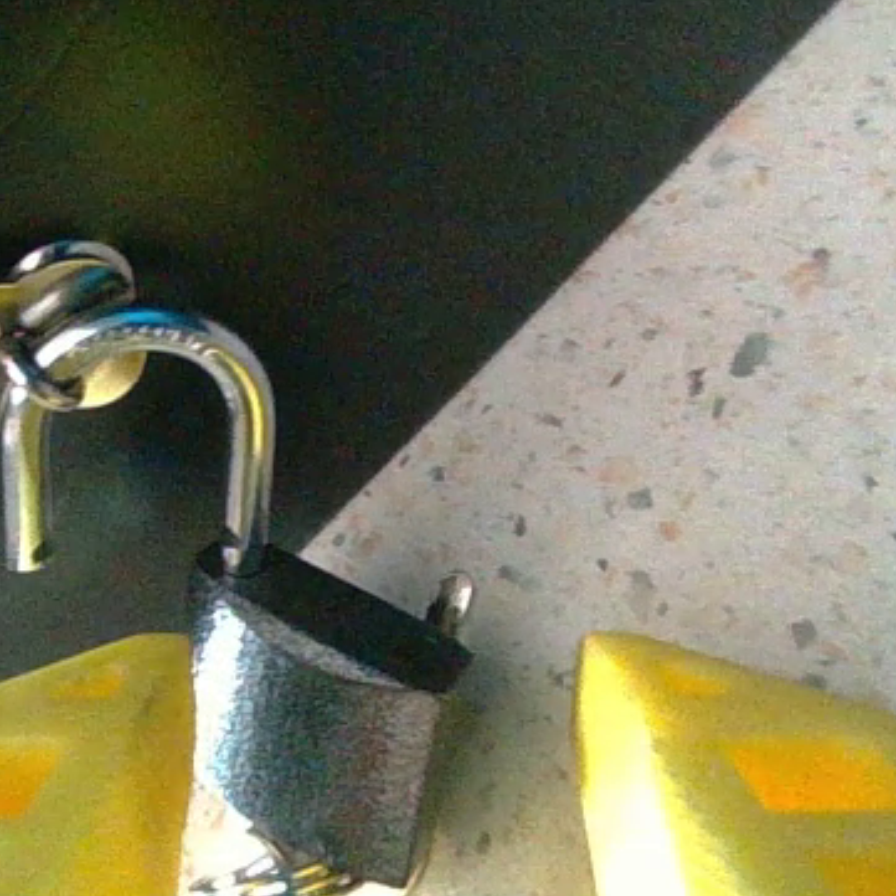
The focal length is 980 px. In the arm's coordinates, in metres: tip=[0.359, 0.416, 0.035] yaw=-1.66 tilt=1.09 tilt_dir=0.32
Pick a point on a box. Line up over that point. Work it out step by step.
Box: at (393, 16)
Where the gripper would land: (398, 685)
Offset right in the image ≈ 0.020 m
Offset up in the image ≈ 0.055 m
Image right, in the arm's axes = (cos(yaw), sin(yaw)) = (cos(-1.66), sin(-1.66)) = (-0.089, -0.996)
Image up, in the arm's axes = (-sin(yaw), cos(yaw)) = (0.996, -0.089)
Move = offset right · image right + offset up · image up = 0.020 · (-0.089, -0.996) + 0.055 · (0.996, -0.089) = (0.053, -0.025) m
Target = tip + move = (0.359, 0.416) + (0.053, -0.025) = (0.412, 0.391) m
Length of the move = √(0.053² + (-0.025)²) = 0.059 m
Lined up before moving (within 0.02 m)? 0.059 ≥ 0.02, so no
